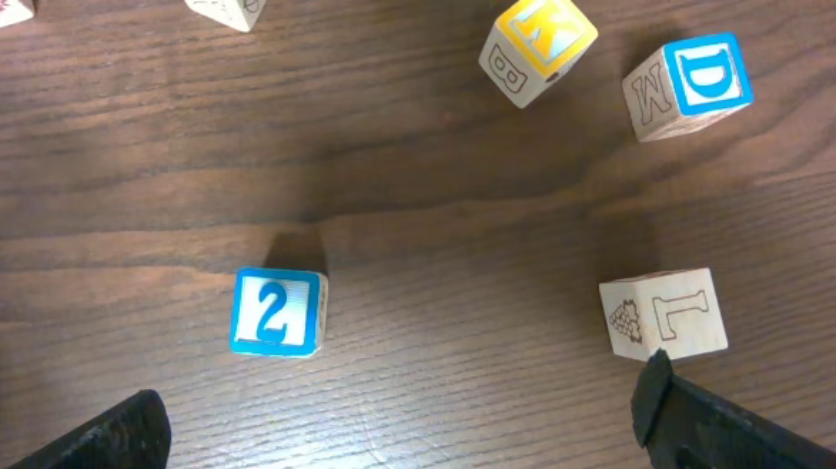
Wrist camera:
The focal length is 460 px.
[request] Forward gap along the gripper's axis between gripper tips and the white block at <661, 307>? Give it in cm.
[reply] about 7.5 cm
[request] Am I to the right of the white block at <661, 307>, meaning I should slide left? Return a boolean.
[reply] false
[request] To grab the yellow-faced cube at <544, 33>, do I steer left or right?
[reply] right
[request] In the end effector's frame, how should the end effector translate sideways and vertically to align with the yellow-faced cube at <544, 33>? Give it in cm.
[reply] right 5.8 cm, then up 7.5 cm
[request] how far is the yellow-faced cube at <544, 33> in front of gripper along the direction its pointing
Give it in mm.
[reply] about 126 mm
